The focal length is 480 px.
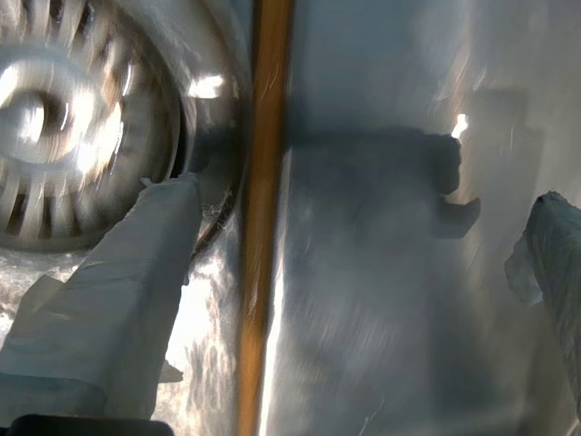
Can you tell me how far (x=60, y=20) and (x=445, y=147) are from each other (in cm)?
11.6

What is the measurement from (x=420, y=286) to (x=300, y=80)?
81 millimetres

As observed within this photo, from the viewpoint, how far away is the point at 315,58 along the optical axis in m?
0.140

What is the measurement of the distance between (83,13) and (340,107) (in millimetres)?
75

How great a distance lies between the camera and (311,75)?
141mm

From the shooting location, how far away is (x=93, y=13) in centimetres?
13.2

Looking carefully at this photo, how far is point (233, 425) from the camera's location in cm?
17.7

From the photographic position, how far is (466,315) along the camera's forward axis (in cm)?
17.1

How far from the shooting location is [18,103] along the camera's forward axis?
0.138 m

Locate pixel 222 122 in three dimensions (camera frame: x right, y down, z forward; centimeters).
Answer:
(-2.0, -2.8, 14.4)

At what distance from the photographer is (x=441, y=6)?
0.134 meters

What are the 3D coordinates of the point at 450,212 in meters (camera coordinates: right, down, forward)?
(0.054, -0.002, 0.157)

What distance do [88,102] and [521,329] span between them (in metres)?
0.167

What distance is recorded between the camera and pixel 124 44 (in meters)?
0.136

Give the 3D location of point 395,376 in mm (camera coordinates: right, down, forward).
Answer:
(40, 60, 177)

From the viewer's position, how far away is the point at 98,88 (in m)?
0.139

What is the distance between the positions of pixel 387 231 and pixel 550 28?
0.255ft

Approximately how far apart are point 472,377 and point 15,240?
0.543 feet
